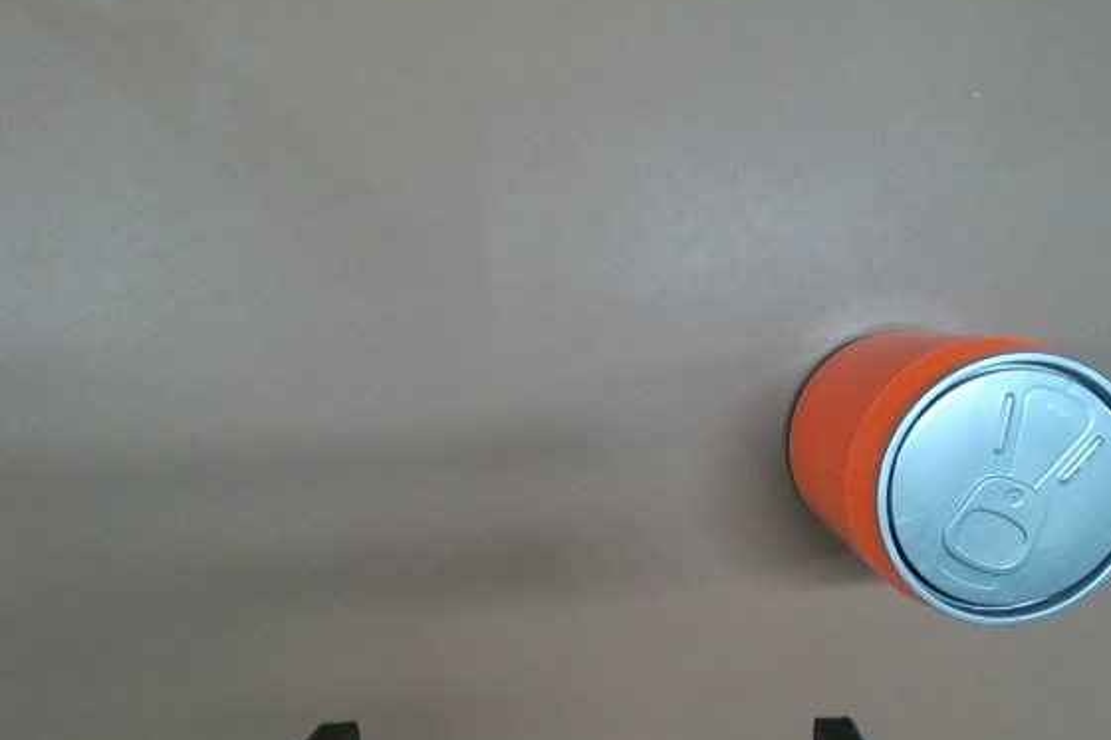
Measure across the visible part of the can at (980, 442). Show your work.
Actual size ≈ 16.6 cm
Edge pixels: (905, 593), (1031, 342)
Size in the image = √((1031 − 905)² + (593 − 342)²) = 281 px
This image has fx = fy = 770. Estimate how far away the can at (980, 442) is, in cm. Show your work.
Depth = focal length × actual size / size in the image = 770 × 16.6 / 281 = 45.5 cm
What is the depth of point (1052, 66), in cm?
59.5
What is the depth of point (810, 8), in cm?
58.6
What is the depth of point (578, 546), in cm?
66.6
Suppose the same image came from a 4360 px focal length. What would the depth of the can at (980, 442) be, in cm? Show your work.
Depth = focal length × actual size / size in the image = 4360 × 16.6 / 281 = 257.6 cm
